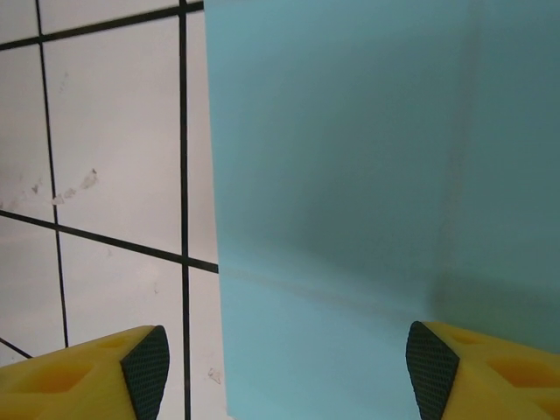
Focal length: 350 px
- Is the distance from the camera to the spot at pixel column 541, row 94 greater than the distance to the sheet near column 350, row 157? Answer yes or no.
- no
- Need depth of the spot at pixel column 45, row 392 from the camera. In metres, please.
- Roughly 0.063 metres.
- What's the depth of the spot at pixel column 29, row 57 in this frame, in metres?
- The depth is 0.185 metres.
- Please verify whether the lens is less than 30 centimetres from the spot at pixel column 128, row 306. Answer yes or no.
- yes
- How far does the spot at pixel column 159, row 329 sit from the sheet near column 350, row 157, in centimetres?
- I'd say 7.4 centimetres.
